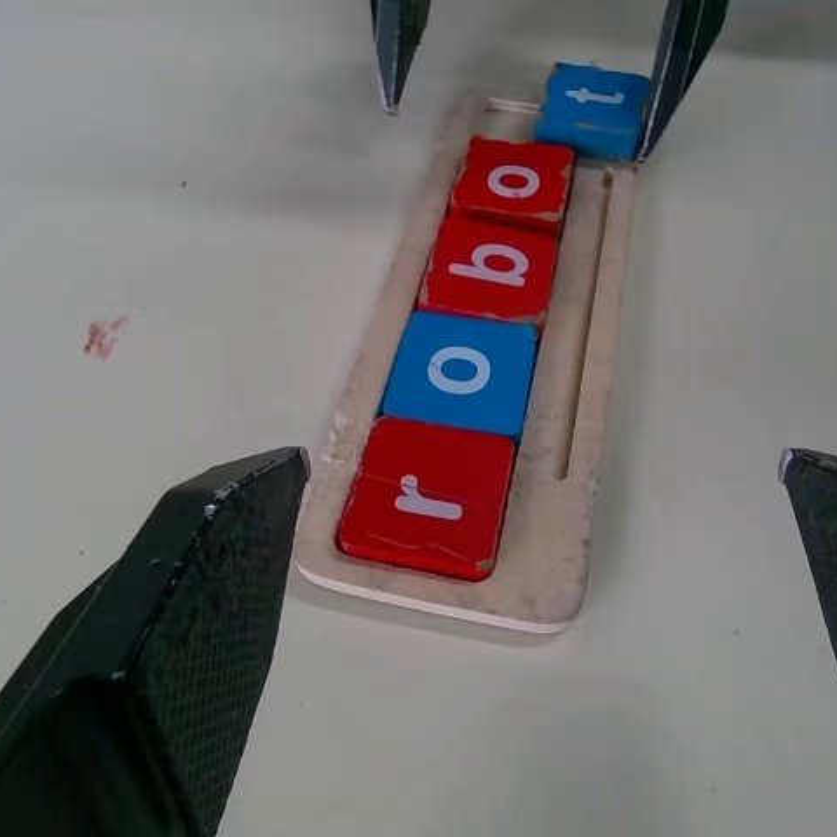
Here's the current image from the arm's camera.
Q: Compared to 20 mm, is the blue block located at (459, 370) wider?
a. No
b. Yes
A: b.
